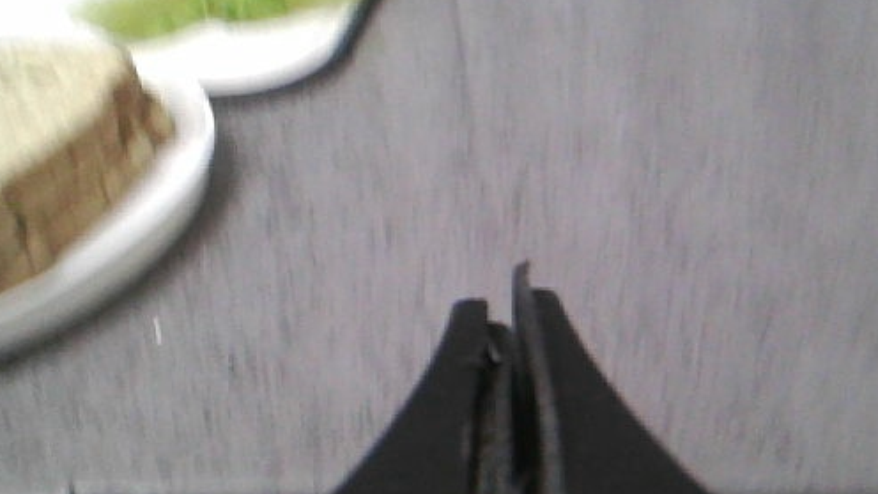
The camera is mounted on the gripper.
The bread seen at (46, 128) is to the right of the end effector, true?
no
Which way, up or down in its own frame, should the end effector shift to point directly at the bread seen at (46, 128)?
down
